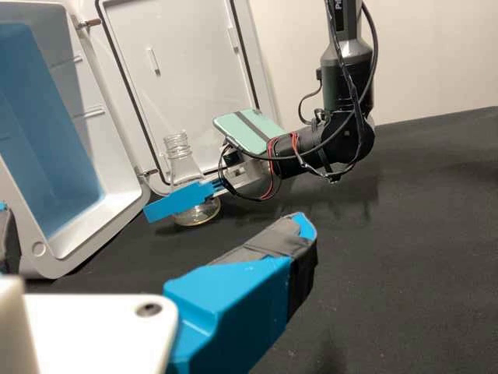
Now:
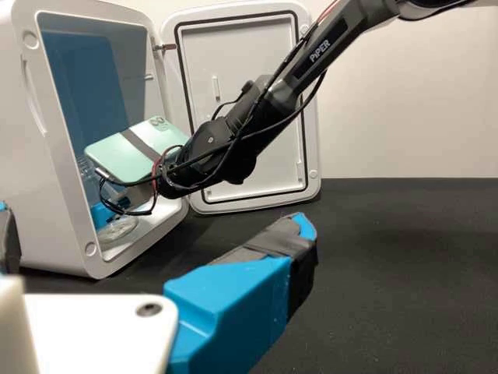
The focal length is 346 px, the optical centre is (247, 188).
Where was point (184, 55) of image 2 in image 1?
[111, 29]
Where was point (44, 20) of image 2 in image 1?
out of view
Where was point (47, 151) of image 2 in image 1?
out of view
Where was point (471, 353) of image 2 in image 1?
[429, 285]
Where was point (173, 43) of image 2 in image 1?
[97, 17]
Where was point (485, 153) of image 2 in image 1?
[443, 88]
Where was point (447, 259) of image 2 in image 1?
[407, 197]
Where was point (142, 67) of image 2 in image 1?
[68, 49]
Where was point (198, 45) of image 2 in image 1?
[125, 16]
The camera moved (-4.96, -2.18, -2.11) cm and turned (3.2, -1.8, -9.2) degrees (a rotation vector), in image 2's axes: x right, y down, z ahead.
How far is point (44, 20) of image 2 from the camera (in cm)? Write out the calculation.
In image 1: out of view, so can't triangulate
Depth by eye ~ 42.5 cm
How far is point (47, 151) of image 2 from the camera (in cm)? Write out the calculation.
In image 1: out of view, so can't triangulate
Depth by eye ~ 41.8 cm
